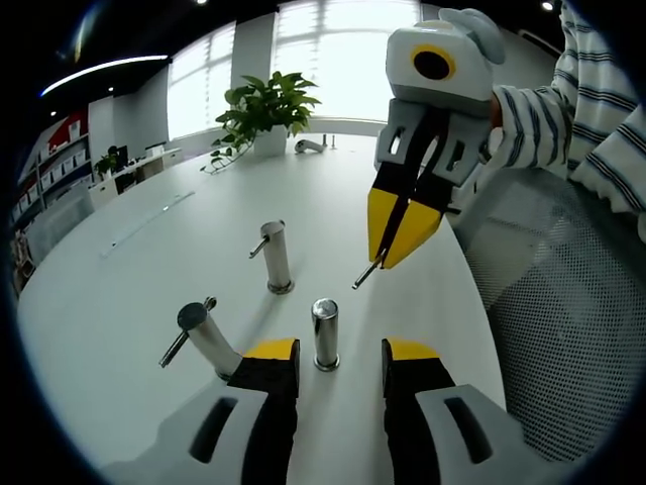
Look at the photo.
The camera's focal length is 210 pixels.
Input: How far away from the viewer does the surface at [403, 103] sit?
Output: 13.5 centimetres
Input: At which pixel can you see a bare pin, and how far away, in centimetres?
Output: [324, 332], 10.6 centimetres
